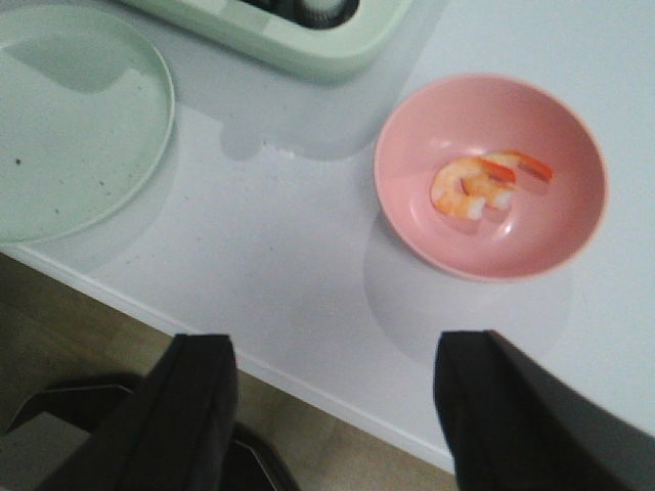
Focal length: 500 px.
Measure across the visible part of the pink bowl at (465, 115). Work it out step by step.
Actual span ≈ 13.3 cm
Opposite edges: (375, 177), (605, 177)
Span in the image = 605 - 375 = 230 px
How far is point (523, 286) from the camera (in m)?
0.328
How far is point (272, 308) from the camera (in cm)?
32.0
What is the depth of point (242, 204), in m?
0.341
